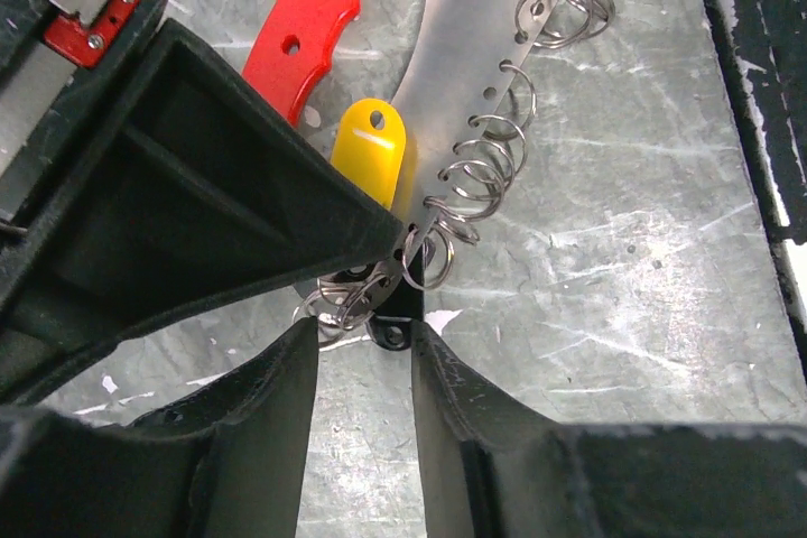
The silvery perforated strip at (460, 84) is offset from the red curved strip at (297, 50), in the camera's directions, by 58 millimeters right, 14 millimeters down and 5 millimeters back.
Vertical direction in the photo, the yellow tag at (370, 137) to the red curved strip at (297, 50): up.
